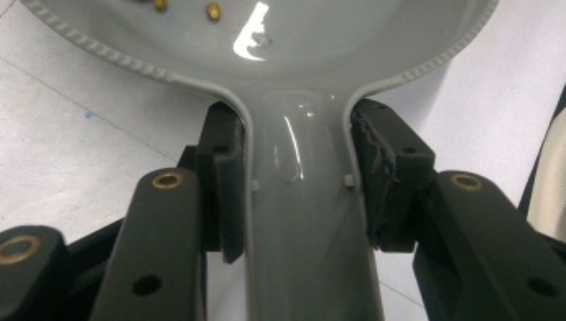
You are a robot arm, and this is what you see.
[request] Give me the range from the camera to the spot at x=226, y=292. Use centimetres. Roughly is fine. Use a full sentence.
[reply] The spot at x=226, y=292 appears at a camera distance of 12 cm.
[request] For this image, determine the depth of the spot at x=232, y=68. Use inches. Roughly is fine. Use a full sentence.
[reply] In camera coordinates, the spot at x=232, y=68 has a depth of 5 in.
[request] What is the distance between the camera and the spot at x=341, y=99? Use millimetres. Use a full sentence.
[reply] In camera coordinates, the spot at x=341, y=99 has a depth of 106 mm.
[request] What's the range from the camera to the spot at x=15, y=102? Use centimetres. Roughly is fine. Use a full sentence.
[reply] The distance from the camera to the spot at x=15, y=102 is 11 cm.
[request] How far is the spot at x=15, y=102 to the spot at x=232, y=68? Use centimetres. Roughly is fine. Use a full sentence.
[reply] The distance separating the spot at x=15, y=102 and the spot at x=232, y=68 is roughly 7 cm.
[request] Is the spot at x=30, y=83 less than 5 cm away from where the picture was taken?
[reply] No.
